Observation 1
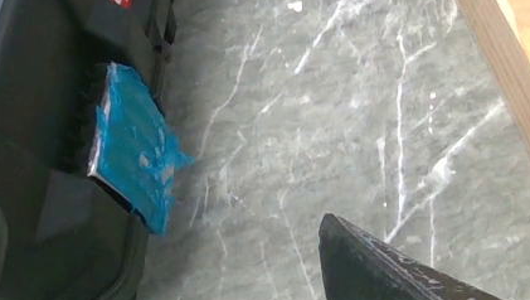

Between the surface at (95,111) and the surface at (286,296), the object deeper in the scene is the surface at (286,296).
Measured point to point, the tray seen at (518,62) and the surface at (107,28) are 275 mm apart.
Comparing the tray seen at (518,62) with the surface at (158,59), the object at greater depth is the tray seen at (518,62).
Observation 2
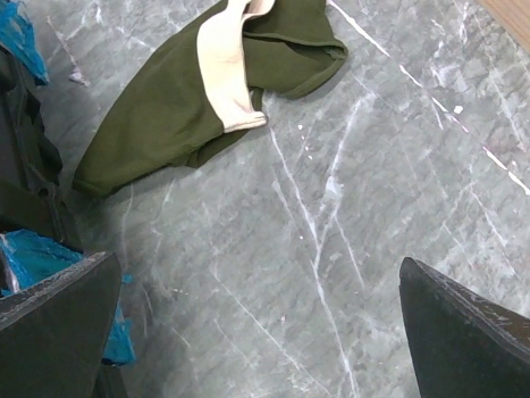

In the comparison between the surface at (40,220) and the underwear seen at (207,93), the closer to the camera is the surface at (40,220).
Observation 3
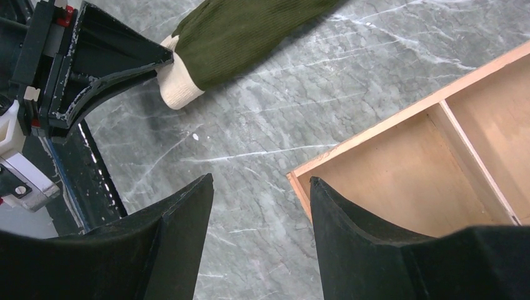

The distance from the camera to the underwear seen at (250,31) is 236 mm.
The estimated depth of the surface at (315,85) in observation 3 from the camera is 242 mm.
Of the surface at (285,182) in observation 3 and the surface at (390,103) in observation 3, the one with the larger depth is the surface at (285,182) in observation 3.
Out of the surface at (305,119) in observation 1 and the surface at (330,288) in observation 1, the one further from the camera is the surface at (305,119) in observation 1.
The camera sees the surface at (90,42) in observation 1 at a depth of 260 mm.
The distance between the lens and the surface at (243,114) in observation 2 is 390 mm.
